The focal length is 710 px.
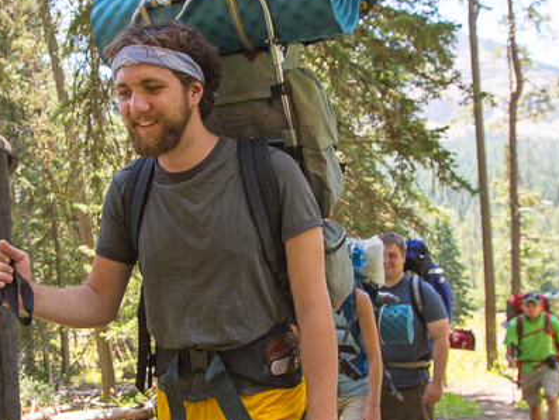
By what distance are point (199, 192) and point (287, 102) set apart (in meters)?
0.49

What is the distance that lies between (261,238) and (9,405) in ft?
6.29

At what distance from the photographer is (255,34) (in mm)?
2710

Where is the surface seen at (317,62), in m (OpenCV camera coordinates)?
(0.47, -1.81, 8.69)

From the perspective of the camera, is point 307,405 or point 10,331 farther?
point 10,331

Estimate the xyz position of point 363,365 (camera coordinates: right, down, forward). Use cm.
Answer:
(69, 126, 576)

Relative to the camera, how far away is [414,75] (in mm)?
11536

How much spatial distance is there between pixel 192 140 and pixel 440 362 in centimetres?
423

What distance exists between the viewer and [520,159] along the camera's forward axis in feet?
88.2

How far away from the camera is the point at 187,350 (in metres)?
2.59

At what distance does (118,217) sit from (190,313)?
570 mm

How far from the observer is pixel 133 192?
2793 mm

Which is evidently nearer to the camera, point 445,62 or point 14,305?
point 14,305

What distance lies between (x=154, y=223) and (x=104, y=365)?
1355 cm

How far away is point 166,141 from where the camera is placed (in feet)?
8.26

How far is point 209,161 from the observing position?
8.54ft

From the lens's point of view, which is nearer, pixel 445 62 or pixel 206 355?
pixel 206 355

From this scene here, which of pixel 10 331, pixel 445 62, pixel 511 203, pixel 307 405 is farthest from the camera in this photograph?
pixel 511 203

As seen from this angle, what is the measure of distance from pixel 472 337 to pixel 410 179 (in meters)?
3.73

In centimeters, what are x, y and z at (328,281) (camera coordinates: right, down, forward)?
(19, 28, 276)

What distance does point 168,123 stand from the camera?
2494mm

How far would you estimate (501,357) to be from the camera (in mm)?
24975

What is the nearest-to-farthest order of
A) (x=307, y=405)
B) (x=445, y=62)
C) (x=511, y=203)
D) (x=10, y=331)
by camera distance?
1. (x=307, y=405)
2. (x=10, y=331)
3. (x=445, y=62)
4. (x=511, y=203)
